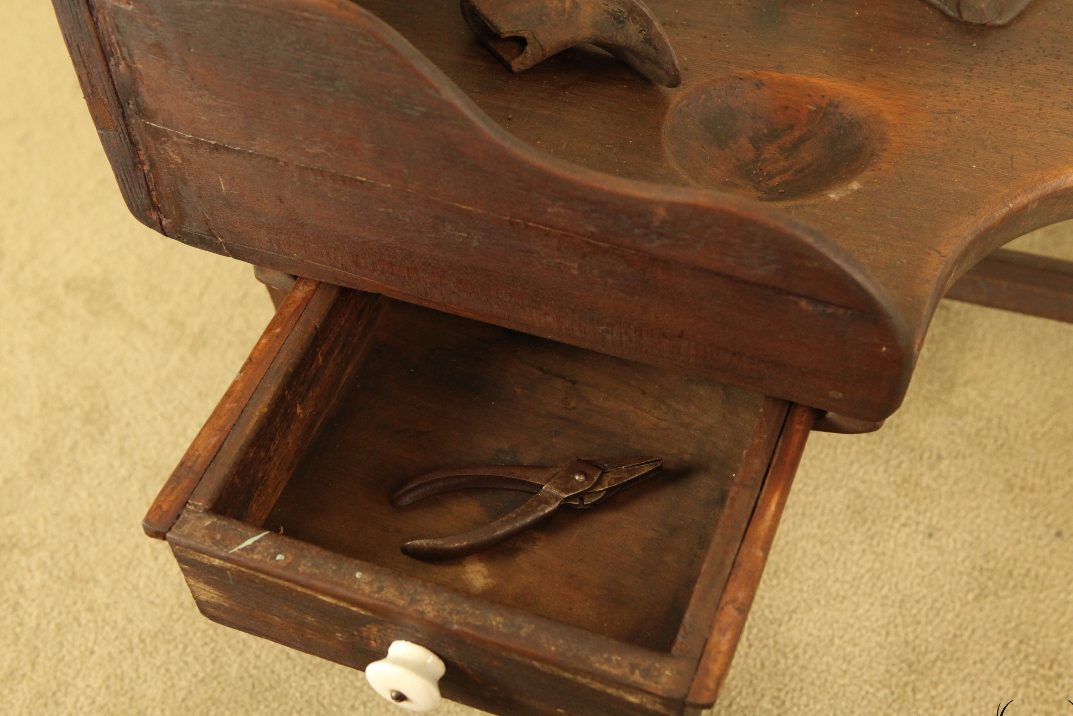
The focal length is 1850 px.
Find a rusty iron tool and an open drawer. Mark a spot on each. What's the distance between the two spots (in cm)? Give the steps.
Rusty iron tool: pixel (529, 480), depth: about 97.1 cm
Open drawer: pixel (525, 597), depth: about 94.7 cm
Difference in the image plane: about 5.9 cm
Depth difference = 97.1 - 94.7 = 2.4 cm
Total distance = sqrt(difference in the image plane^2 + depth difference^2) = sqrt(5.9^2 + 2.4^2) = 6.4 cm
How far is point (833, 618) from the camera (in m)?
1.167
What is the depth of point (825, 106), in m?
0.994
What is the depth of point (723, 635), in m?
0.851
